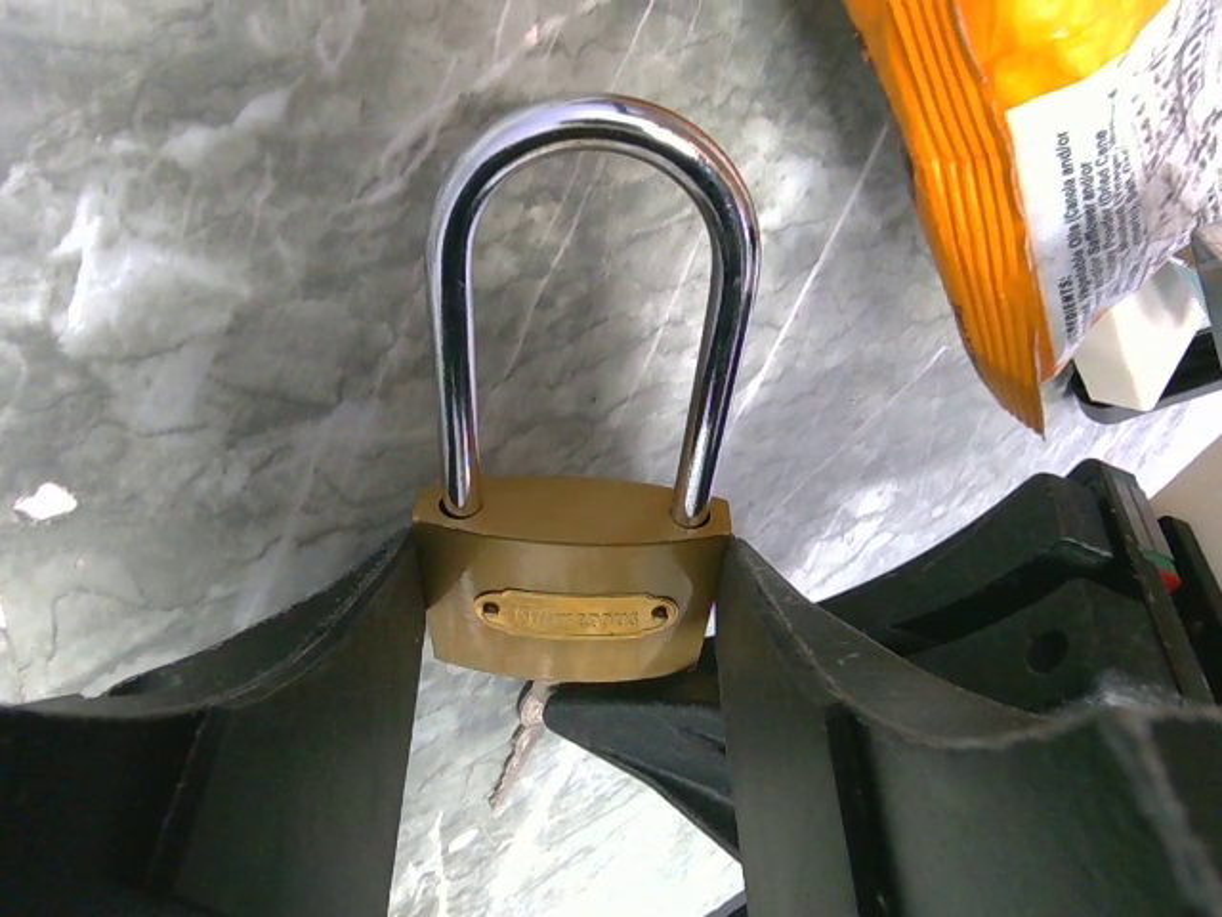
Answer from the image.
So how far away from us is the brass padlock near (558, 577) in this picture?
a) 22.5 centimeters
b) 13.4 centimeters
b)
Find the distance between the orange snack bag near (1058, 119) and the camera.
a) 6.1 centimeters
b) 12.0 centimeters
b)
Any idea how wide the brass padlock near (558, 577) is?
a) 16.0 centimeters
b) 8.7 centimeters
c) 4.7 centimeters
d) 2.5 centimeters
c)
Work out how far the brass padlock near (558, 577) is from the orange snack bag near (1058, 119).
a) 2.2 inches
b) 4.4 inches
b)
